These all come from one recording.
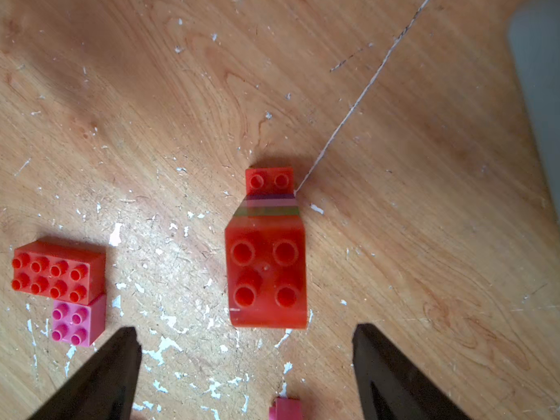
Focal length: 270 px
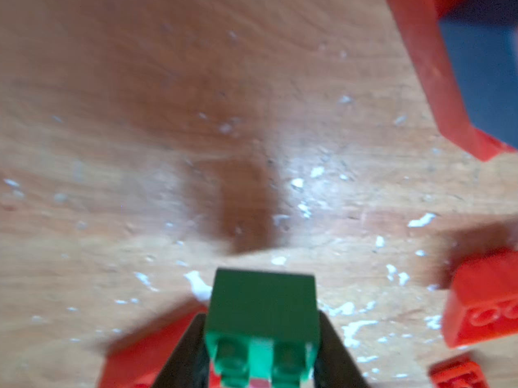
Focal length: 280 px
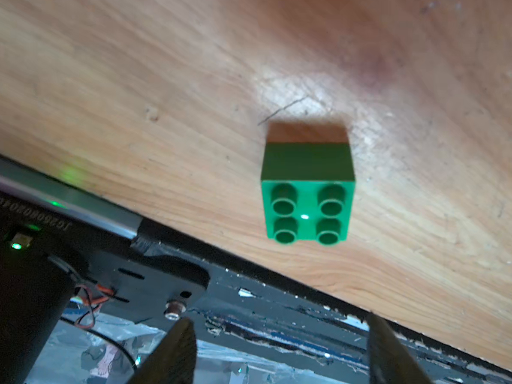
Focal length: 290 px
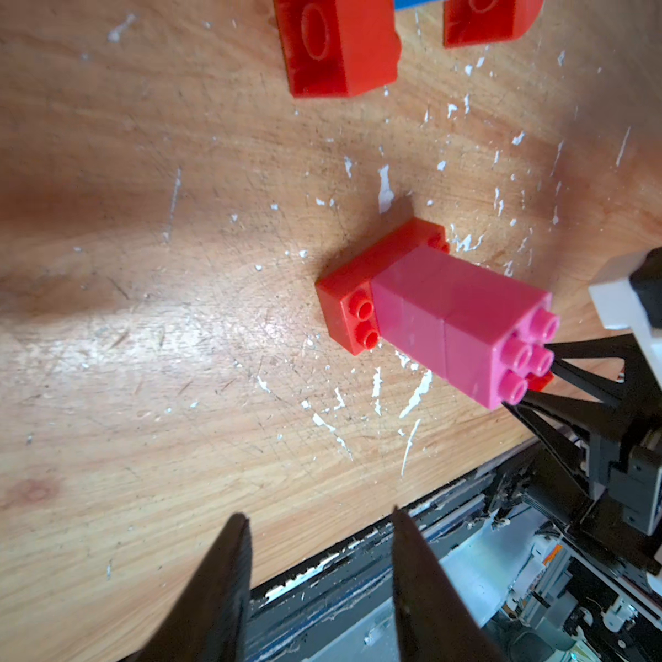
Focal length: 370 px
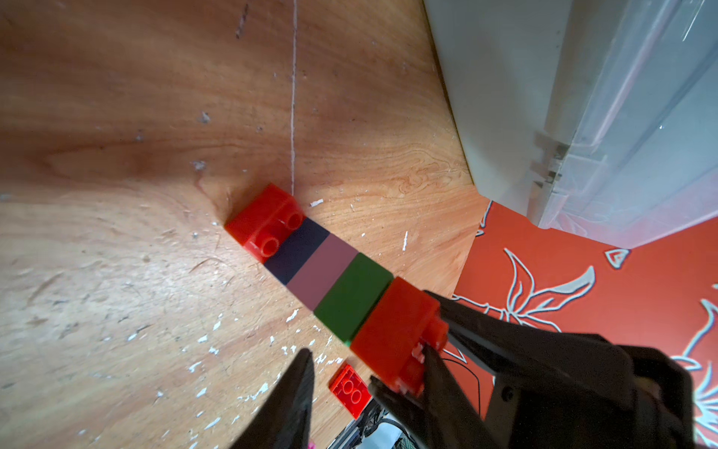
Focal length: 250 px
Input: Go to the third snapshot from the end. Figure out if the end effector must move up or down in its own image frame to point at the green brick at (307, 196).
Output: Up.
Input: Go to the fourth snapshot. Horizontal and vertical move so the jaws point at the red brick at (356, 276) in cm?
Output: Right by 1.8 cm; up by 3.2 cm.
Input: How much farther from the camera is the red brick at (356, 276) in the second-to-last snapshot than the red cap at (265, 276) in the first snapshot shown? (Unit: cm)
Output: 5.3 cm.
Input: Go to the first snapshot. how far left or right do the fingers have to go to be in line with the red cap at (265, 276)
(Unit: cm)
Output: Right by 0.7 cm.
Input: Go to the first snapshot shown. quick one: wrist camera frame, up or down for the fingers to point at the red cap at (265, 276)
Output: Up.
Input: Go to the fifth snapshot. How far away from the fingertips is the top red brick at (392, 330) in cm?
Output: 1.5 cm.
